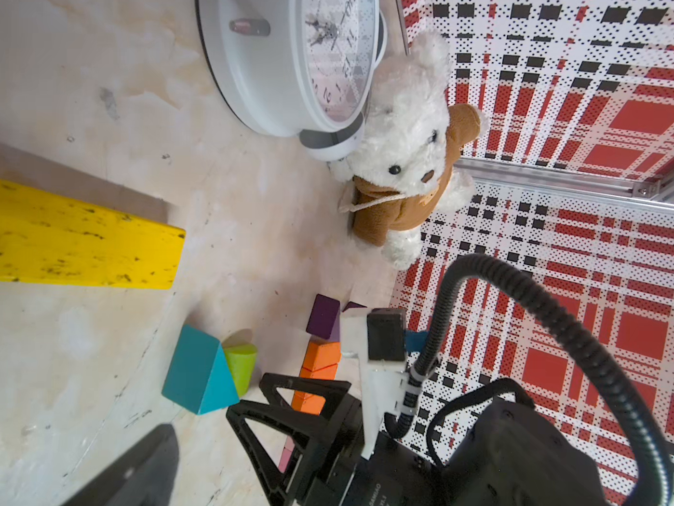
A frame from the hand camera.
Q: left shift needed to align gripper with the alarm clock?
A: yes
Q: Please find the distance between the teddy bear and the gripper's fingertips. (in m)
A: ~0.256 m
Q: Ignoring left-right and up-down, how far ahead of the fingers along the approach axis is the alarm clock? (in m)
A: ~0.111 m
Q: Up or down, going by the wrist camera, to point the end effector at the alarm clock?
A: up
